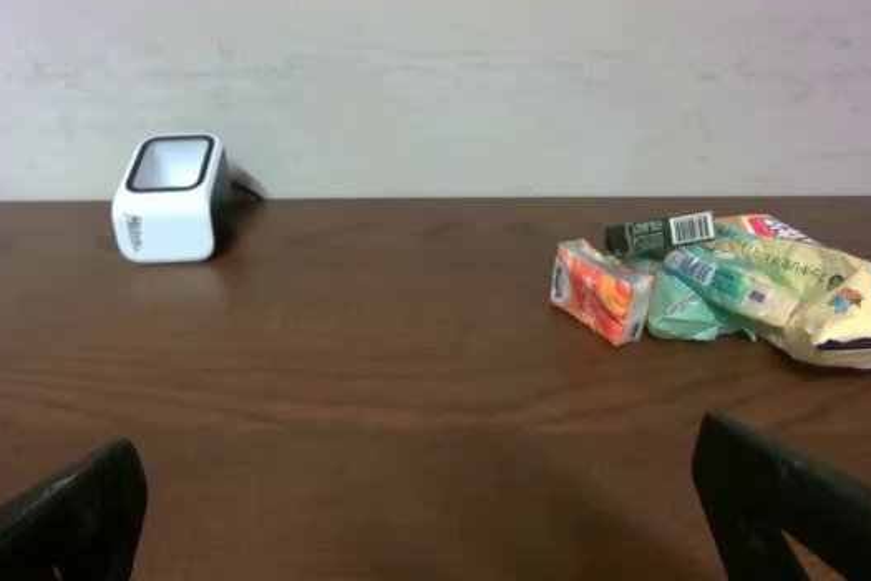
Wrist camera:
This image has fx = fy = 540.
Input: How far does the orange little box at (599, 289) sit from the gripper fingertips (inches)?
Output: Roughly 12.0 inches.
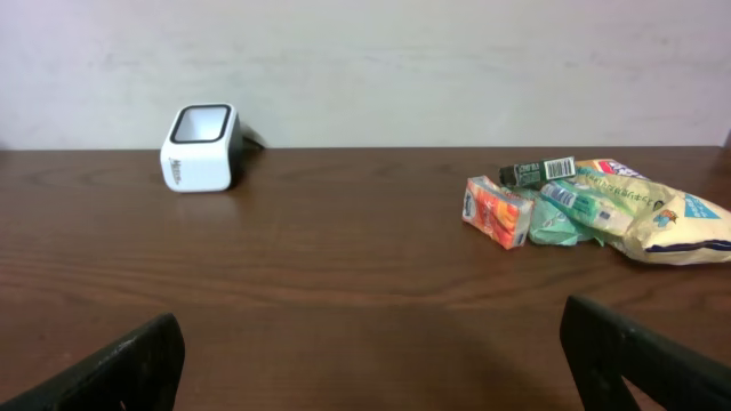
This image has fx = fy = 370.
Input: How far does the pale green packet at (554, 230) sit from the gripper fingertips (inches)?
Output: Roughly 13.2 inches.
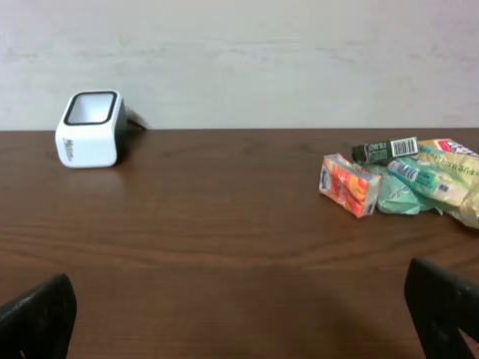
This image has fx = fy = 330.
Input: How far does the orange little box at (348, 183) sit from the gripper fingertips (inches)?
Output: Roughly 12.0 inches.
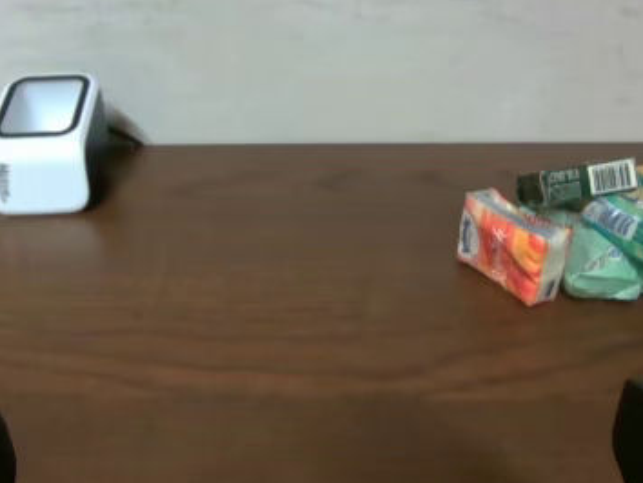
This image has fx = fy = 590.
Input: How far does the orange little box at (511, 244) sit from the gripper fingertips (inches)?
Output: Roughly 12.0 inches.
